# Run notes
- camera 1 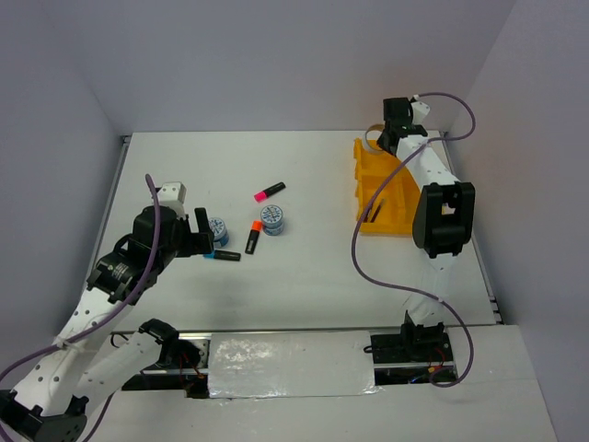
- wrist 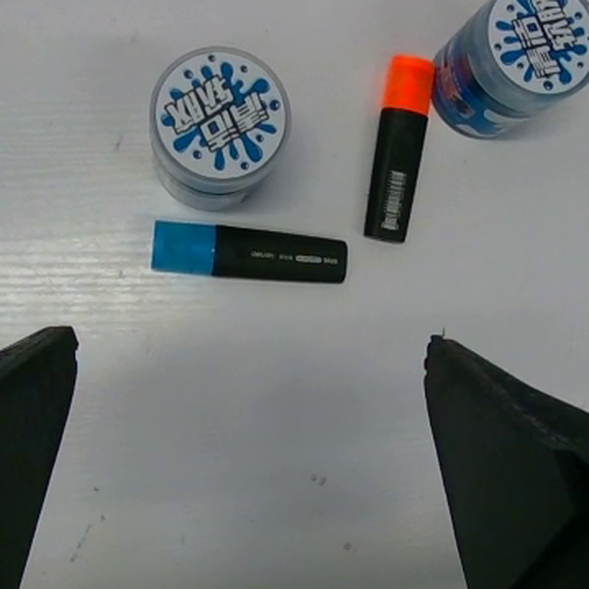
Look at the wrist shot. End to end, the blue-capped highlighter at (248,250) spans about 4 in.
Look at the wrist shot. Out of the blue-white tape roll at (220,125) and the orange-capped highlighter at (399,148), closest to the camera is the blue-white tape roll.
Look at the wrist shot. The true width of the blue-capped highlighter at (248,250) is 1 in.
